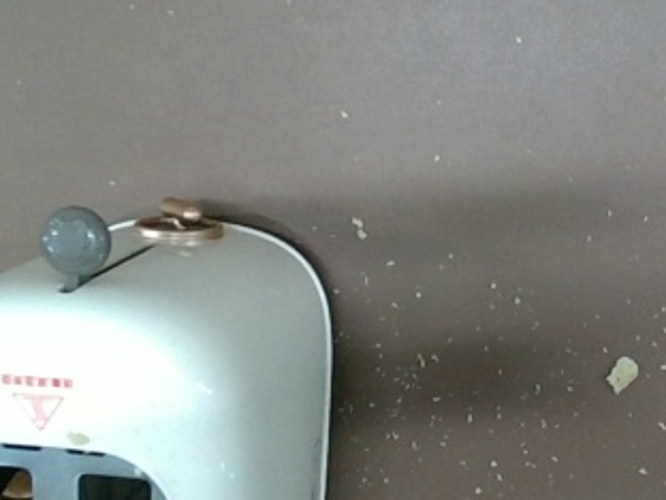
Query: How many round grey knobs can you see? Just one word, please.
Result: One
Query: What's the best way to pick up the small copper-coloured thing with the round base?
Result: Pinch it gently by its sides.
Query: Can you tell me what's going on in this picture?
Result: A white, rounded appliance that looks like a toaster, with a grey lever knob and a small copper-coloured object on it, sits on a brown surface scattered with pale crumbs.
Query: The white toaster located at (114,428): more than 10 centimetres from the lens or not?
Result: yes
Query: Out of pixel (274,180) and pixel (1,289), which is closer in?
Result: pixel (1,289)
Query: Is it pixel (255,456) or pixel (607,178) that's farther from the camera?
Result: pixel (607,178)
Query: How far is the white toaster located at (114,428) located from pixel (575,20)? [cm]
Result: 27.3 centimetres
